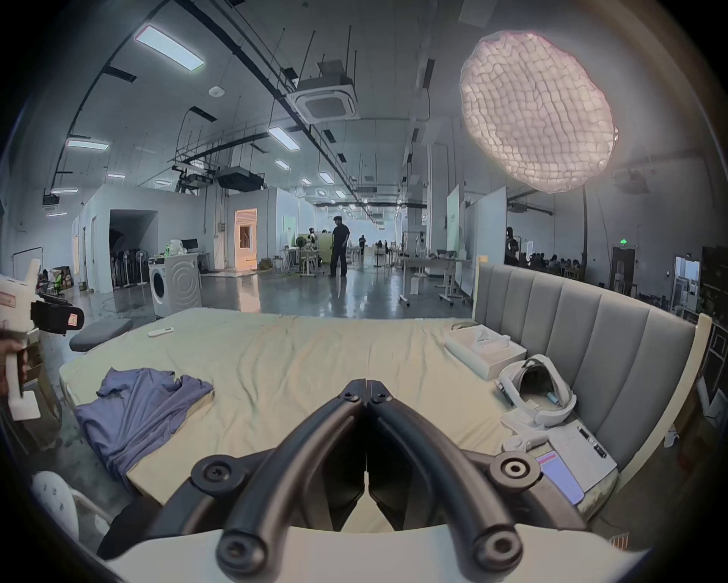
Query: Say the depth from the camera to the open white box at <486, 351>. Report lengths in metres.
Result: 0.67 metres
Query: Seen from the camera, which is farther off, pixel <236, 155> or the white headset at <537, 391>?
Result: Pixel <236, 155>
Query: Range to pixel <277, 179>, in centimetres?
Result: 660 centimetres
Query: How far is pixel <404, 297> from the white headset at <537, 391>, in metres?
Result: 3.24 metres
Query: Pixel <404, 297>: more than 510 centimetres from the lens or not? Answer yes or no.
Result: No
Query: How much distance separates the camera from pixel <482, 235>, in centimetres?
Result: 310 centimetres
